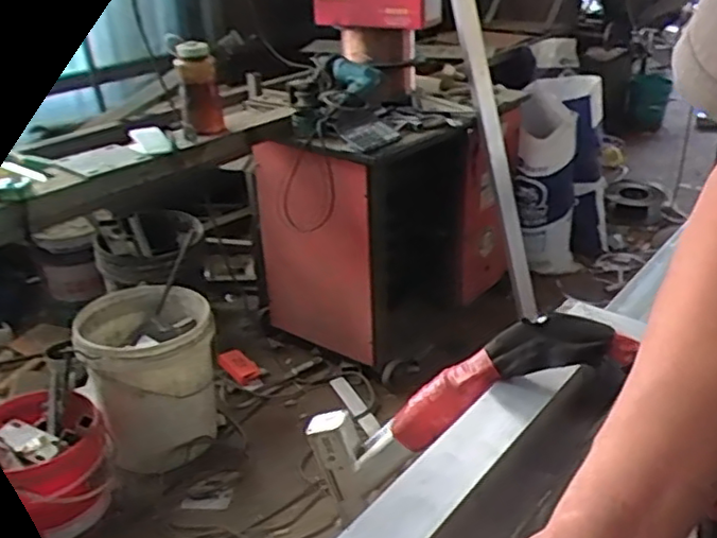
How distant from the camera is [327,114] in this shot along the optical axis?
180.0 centimetres

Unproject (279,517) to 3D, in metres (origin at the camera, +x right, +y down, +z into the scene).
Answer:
(-0.183, 0.580, 1.624)

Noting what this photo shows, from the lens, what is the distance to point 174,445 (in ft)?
5.787

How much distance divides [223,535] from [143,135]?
890 millimetres

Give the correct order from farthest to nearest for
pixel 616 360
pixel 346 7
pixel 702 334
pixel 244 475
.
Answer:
pixel 346 7 → pixel 244 475 → pixel 616 360 → pixel 702 334

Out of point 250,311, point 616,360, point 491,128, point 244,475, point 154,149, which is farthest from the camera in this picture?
point 250,311

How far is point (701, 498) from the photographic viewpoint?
33.5 cm

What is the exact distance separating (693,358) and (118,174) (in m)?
1.378

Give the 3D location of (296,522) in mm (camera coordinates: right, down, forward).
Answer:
(-142, 587, 1608)

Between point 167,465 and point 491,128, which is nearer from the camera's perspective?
point 167,465

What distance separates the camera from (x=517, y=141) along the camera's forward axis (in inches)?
90.56

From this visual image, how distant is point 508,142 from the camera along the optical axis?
89.60 inches

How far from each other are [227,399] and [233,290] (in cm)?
55.0

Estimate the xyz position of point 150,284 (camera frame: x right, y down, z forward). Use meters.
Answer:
(-0.546, 0.042, 1.867)

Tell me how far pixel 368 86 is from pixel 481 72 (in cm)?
37.6

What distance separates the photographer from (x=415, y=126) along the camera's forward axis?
1856mm

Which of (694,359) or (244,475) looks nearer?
(694,359)

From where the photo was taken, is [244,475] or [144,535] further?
[244,475]

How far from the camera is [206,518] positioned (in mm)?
1611

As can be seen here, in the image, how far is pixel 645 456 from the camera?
1.109 ft

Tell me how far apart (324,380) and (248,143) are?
30.04 inches

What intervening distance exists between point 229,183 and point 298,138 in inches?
39.77

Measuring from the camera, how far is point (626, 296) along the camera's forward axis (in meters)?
0.832
